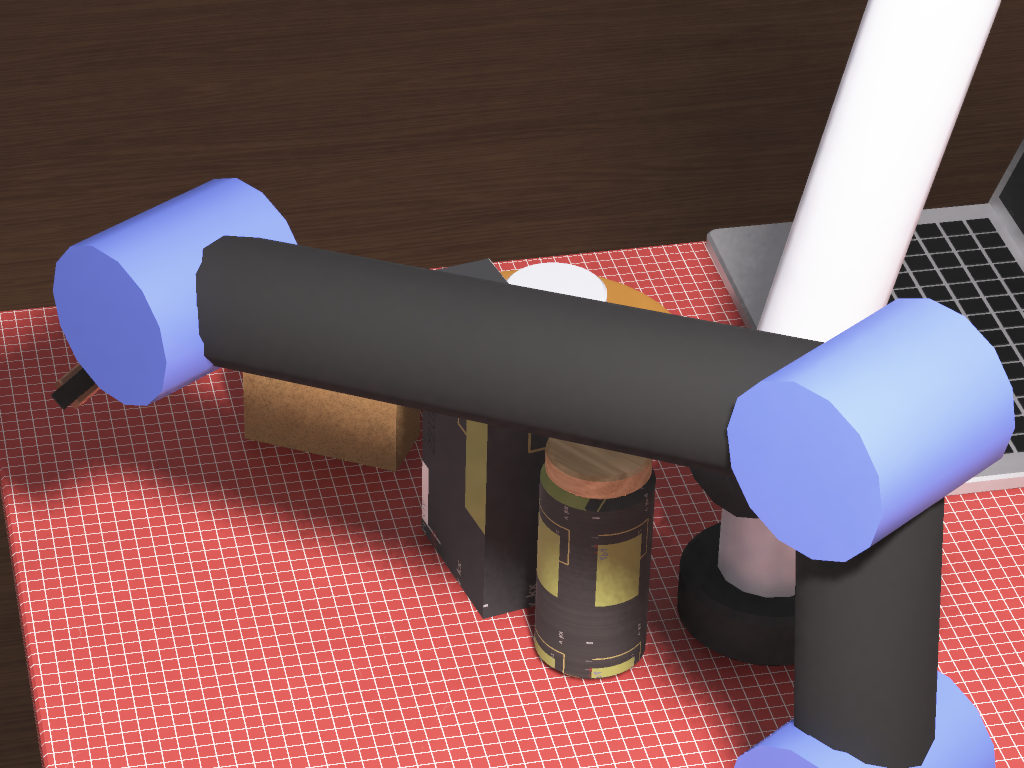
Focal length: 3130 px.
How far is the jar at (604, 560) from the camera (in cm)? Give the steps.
True size ≈ 6.2 cm
Edge pixels: (537, 556), (650, 563)
Apparent size = √((650 - 537)² + (563 - 556)²) = 113 px
Distance = focal length · true size / apparent size = 3130 · 6.2 / 113 = 171.7 cm
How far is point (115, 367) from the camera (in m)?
1.552
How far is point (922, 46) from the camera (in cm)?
149.3
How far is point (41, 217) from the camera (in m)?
3.834
